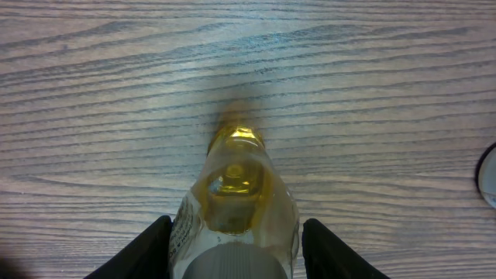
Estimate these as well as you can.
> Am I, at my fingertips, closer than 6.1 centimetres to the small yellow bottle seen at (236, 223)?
yes
